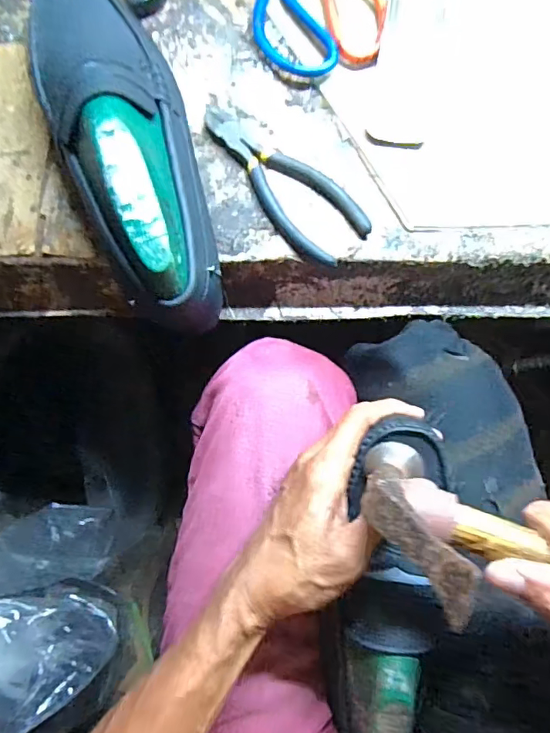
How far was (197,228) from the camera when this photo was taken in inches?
13.31

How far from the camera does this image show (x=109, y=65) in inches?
13.44

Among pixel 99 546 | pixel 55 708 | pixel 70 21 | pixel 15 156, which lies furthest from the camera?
pixel 99 546

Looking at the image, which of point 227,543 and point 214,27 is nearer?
point 227,543

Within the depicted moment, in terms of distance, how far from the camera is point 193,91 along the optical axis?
0.402 m

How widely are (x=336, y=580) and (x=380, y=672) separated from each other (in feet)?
0.237

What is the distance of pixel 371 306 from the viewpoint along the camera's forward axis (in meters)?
0.432

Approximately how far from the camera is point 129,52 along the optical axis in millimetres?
351

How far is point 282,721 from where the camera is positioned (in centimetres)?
37.9

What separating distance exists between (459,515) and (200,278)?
20.9 centimetres

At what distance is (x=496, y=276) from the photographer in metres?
0.425

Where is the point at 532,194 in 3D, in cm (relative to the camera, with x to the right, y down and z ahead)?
(20.0, -13.3, 38.9)

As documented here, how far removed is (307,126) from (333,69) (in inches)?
1.98

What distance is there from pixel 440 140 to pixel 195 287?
234 millimetres

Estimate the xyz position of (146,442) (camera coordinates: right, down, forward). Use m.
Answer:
(-0.223, 0.132, 0.887)

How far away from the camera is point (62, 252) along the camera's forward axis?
38.3cm

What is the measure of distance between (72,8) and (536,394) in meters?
0.912

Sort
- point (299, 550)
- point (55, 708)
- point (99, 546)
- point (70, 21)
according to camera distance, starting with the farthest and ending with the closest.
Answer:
1. point (99, 546)
2. point (55, 708)
3. point (70, 21)
4. point (299, 550)

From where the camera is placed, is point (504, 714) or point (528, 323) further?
point (528, 323)

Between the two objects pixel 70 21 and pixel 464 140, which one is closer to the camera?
pixel 70 21

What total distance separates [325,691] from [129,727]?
6.42 inches

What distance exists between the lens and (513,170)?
15.46 inches

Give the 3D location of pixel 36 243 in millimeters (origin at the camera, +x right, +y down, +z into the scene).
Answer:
(-180, -93, 383)
